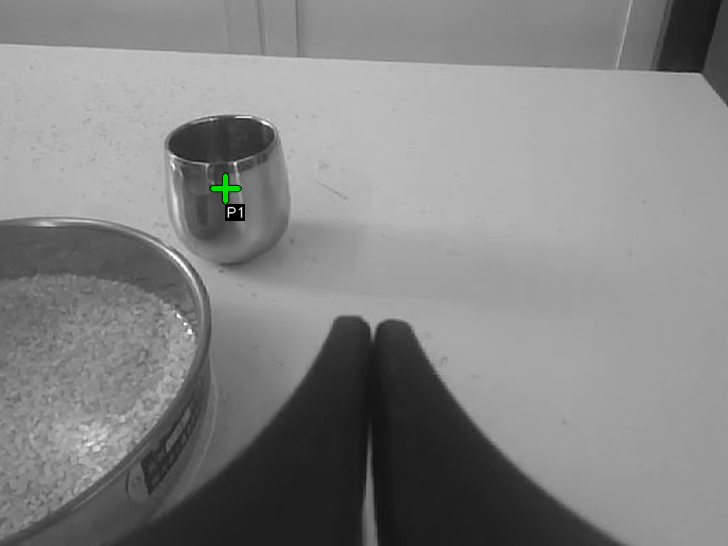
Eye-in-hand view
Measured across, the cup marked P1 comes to 71 millimeters.
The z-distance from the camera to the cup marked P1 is 384 millimeters.
